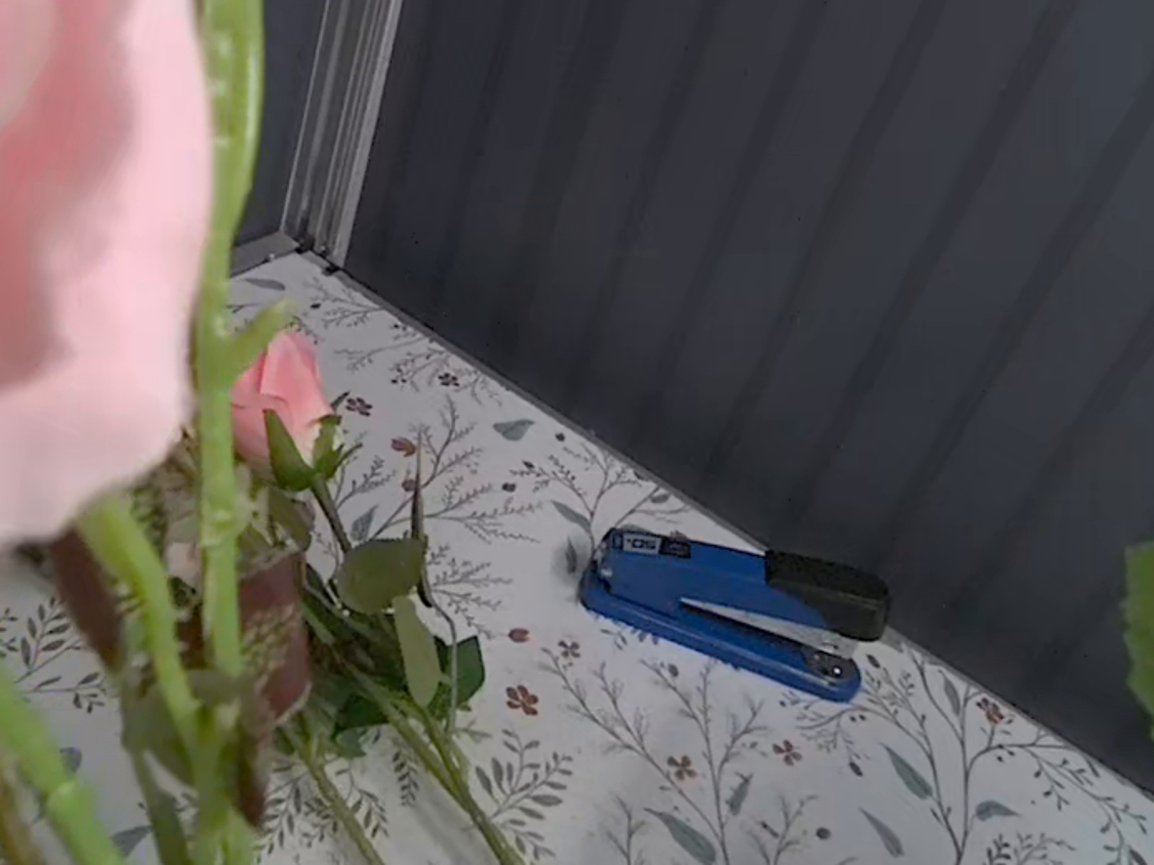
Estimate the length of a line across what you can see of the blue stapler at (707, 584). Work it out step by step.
Physical span ≈ 13.6 cm
Edges: (598, 544), (854, 638)
Span in the image = √((854 - 598)² + (638 - 544)²) = 273 px
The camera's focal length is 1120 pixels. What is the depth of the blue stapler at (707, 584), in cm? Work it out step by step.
Depth = focal length · physical span / span in the image = 1120 · 13.6 / 273 = 55.8 cm
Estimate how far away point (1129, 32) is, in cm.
54.3
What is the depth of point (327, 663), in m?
0.471
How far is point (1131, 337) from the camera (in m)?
0.587
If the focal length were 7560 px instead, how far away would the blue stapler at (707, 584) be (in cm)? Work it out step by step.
Depth = focal length · physical span / span in the image = 7560 · 13.6 / 273 = 376.6 cm
